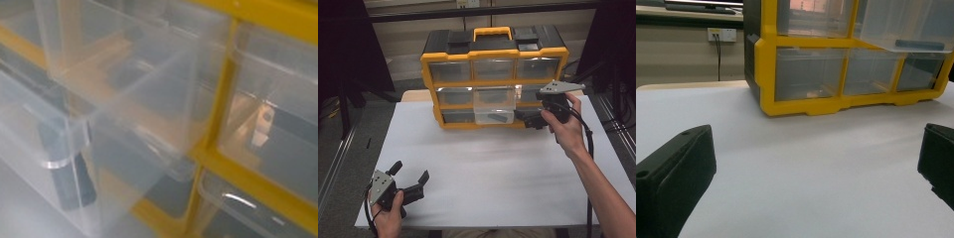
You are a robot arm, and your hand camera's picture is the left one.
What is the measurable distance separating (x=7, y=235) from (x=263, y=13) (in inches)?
10.08

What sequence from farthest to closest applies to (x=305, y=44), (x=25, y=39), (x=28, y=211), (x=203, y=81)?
(x=28, y=211) > (x=25, y=39) > (x=203, y=81) > (x=305, y=44)

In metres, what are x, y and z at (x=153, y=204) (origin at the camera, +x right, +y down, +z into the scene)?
(-0.005, 0.070, 0.289)

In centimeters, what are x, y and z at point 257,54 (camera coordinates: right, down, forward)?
(4.4, -2.9, 16.4)

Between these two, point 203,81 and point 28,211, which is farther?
point 28,211

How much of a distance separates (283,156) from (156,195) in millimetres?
123

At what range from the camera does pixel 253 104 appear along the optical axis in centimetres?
18.2

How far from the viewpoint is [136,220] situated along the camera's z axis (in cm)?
30.2

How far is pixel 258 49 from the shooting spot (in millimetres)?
162

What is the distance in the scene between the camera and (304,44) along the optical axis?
0.494 ft

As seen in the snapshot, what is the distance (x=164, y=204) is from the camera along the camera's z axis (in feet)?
0.918

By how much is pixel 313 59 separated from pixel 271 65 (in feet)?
0.055

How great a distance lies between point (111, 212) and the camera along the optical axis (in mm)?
168

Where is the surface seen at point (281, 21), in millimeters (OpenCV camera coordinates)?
(49, -39, 147)

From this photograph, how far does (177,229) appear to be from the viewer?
27.5cm

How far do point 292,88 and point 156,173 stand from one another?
0.078 meters

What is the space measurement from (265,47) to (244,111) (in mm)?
38

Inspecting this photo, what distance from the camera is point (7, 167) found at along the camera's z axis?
0.332 metres

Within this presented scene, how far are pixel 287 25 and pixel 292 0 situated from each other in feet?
0.034

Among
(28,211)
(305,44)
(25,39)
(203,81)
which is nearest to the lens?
(305,44)

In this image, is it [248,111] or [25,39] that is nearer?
[248,111]

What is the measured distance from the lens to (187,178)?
0.230m
